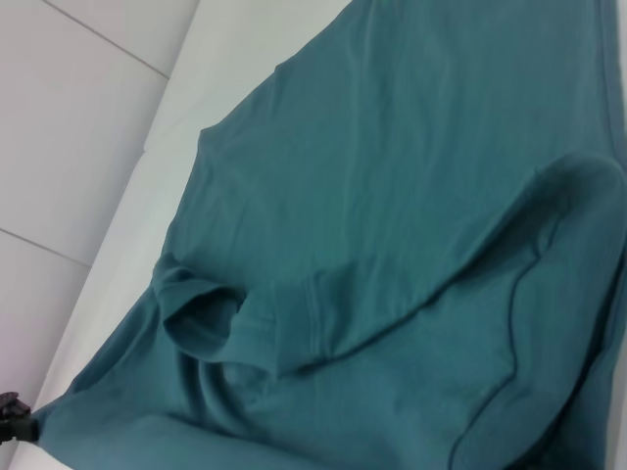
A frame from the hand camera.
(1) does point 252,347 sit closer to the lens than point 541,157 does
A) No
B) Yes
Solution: A
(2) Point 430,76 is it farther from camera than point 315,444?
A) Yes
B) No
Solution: A
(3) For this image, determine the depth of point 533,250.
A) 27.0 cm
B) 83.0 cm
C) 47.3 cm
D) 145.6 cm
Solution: A
